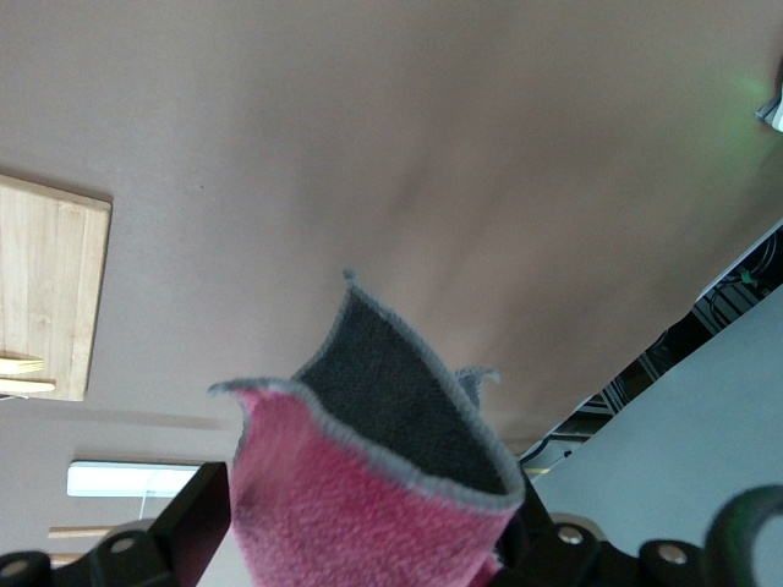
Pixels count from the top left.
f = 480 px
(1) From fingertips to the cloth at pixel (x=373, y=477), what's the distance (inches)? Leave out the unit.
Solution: 2.1
